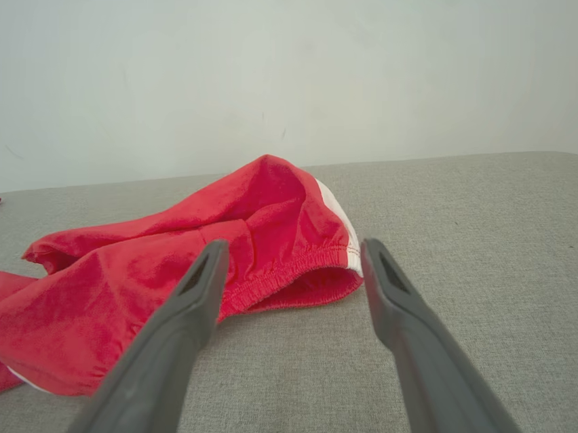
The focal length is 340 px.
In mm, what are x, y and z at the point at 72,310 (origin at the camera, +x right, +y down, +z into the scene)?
(-132, 58, 207)

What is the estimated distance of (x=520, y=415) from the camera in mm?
170

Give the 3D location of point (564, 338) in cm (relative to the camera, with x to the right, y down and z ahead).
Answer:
(17.3, 7.7, 19.8)

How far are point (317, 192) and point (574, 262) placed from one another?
210mm

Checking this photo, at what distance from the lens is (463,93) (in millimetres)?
515

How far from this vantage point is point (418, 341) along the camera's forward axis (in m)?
0.071

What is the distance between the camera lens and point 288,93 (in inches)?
21.75

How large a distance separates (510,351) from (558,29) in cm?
50.4

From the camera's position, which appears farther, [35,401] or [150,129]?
[150,129]

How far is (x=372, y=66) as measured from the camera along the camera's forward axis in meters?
0.512

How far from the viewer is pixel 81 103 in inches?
23.69

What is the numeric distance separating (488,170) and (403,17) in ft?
0.847

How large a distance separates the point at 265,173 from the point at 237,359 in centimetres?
13.4

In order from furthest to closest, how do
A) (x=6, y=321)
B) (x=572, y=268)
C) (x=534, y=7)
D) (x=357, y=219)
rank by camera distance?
(x=534, y=7) > (x=357, y=219) > (x=572, y=268) > (x=6, y=321)

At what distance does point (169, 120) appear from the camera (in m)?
0.602

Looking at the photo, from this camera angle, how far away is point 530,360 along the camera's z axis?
191mm

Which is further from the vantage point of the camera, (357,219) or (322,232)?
(357,219)

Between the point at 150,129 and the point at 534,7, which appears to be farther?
the point at 150,129

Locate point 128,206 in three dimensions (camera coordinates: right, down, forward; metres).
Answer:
(-0.191, -0.012, 0.405)

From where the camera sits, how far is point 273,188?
0.266 meters

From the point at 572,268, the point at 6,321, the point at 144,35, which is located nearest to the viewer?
the point at 6,321

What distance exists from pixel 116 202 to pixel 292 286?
0.285 meters

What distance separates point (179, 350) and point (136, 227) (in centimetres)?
21.2
